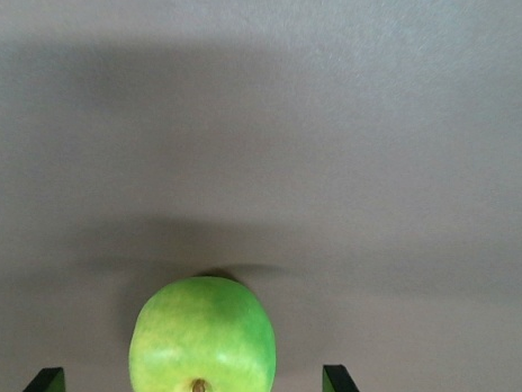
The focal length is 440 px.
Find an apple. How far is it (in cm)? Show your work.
Location: (201, 355)
Endpoints: (129, 353), (275, 353)
Size in pixels = 275 - 129 = 146 px
Actual size ≈ 7.4 cm
Distance from the camera = focal length · actual size / size in pixels = 440 · 7.4 / 146 = 22.3 cm
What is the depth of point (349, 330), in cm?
27.0
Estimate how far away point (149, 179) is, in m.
0.245
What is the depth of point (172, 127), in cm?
23.4
